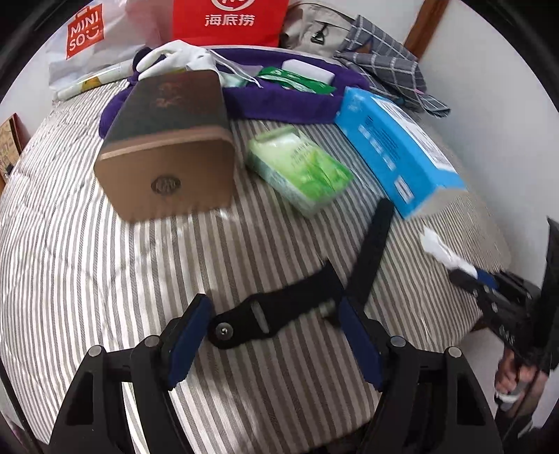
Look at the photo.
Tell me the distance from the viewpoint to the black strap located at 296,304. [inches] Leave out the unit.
5.2
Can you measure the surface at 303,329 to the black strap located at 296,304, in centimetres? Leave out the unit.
1.7
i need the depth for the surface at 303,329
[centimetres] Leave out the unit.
12.5
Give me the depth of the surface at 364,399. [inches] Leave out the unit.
4.3
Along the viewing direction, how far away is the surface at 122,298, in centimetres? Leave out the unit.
10.7
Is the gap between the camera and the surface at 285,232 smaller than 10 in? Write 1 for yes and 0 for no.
1
